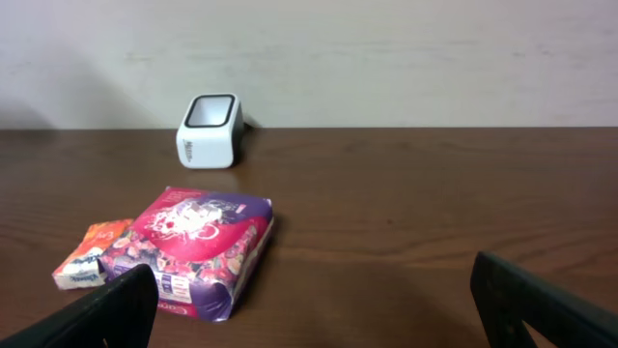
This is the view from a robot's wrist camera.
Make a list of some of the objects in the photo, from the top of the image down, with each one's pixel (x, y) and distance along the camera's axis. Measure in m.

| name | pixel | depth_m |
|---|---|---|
| white plastic device | [209, 135] | 0.459 |
| pink and purple package | [201, 247] | 0.262 |
| orange and white packet | [81, 269] | 0.285 |

